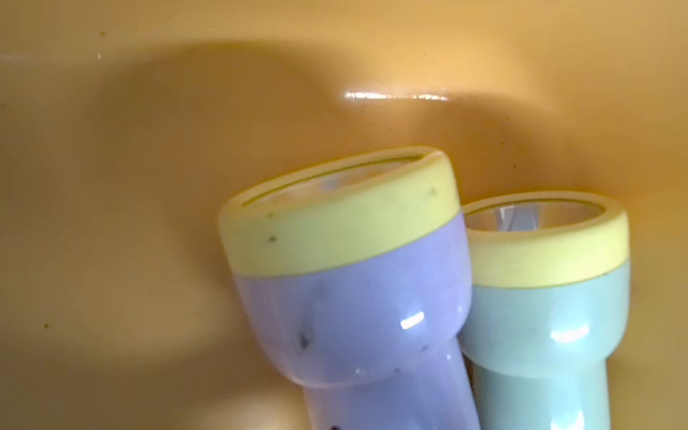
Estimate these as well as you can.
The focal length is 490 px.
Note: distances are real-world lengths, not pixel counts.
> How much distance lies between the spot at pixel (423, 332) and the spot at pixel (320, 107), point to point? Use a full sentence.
The Euclidean distance from the spot at pixel (423, 332) to the spot at pixel (320, 107) measures 5.8 cm.
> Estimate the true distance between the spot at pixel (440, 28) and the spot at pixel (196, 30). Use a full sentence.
The spot at pixel (440, 28) and the spot at pixel (196, 30) are 4.9 cm apart.
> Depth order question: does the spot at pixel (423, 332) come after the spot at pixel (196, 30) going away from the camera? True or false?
False.
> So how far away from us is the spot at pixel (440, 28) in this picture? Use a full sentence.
The spot at pixel (440, 28) has a depth from the camera of 10.5 cm.
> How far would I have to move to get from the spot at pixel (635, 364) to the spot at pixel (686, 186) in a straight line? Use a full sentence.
The 3D distance between the spot at pixel (635, 364) and the spot at pixel (686, 186) comes to 4.8 cm.
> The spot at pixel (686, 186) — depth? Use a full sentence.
In camera coordinates, the spot at pixel (686, 186) has a depth of 10.1 cm.
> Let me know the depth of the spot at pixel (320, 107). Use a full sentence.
From the lens, the spot at pixel (320, 107) is about 11.9 cm away.
